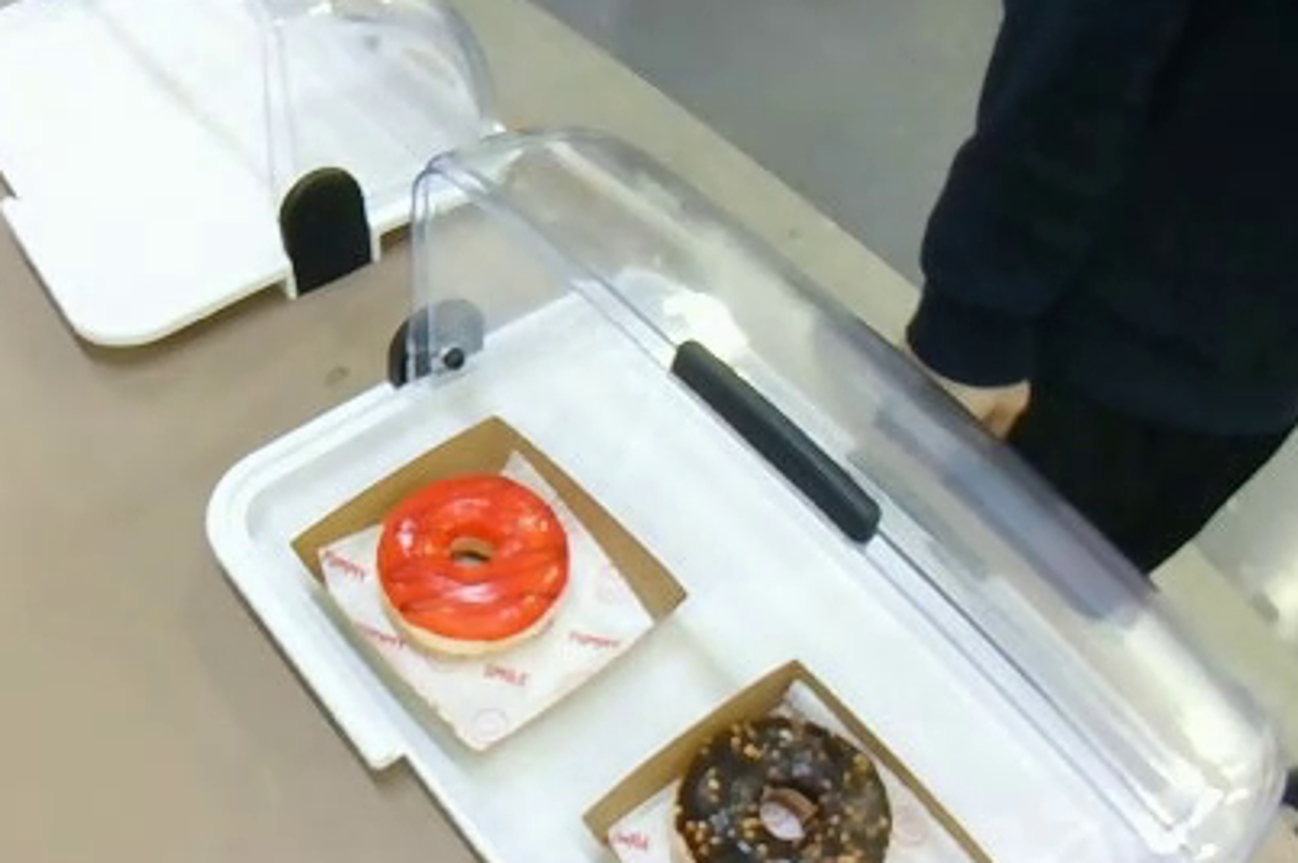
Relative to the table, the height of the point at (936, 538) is 19.5 centimeters.
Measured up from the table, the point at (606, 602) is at 2.5 centimeters.
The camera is 48.7 centimeters above the table.
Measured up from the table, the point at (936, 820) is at 2.6 centimeters.
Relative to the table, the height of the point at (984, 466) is 19.0 centimeters.
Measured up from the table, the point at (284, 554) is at 2.3 centimeters.
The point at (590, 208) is 18.4 centimeters above the table.
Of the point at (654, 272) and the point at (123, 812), the point at (123, 812) is lower.
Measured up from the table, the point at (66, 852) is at 0.0 centimeters.
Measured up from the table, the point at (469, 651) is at 2.7 centimeters.
